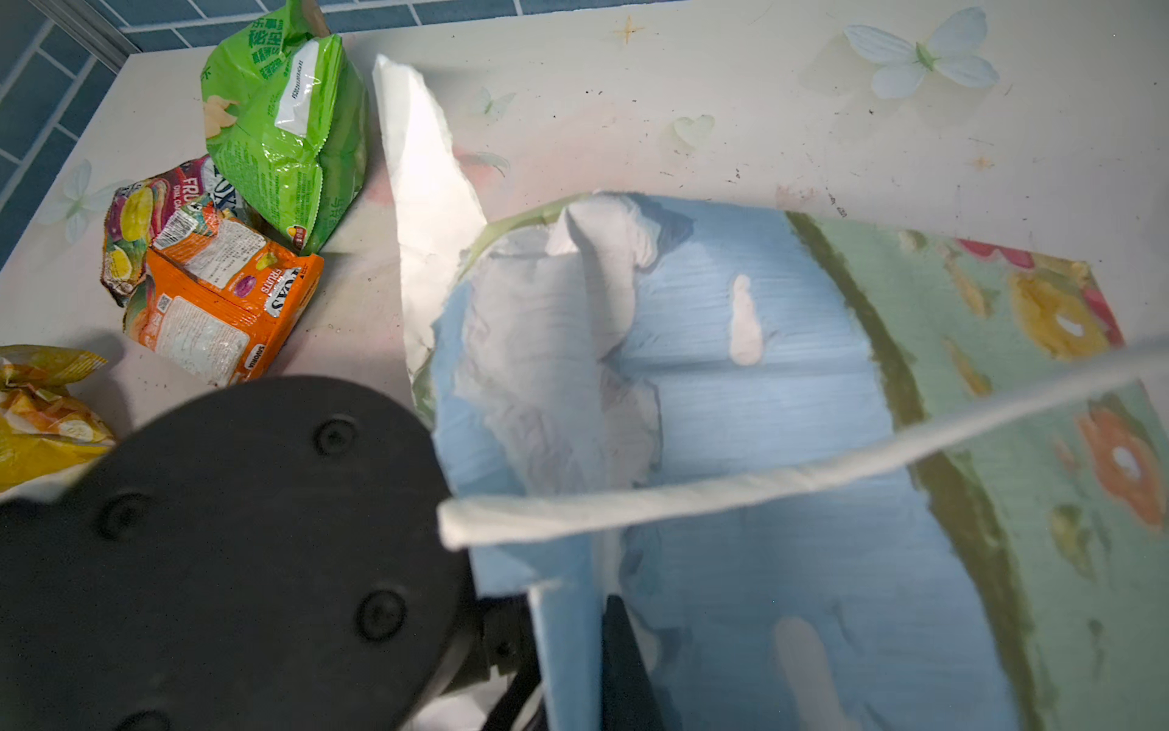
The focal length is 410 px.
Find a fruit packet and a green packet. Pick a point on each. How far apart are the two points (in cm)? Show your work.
Fruit packet: at (225, 290), depth ≈ 31.5 cm
Green packet: at (286, 97), depth ≈ 30.2 cm
Offset in the image plane ≈ 14.2 cm
Depth offset = 31.5 − 30.2 = 1.3 cm
Straight-line distance = √(offset in the image plane² + depth offset²) = √(14.2² + 1.3²) = 14.3 cm
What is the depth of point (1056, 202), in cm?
28.2
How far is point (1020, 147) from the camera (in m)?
0.299
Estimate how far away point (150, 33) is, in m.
0.528
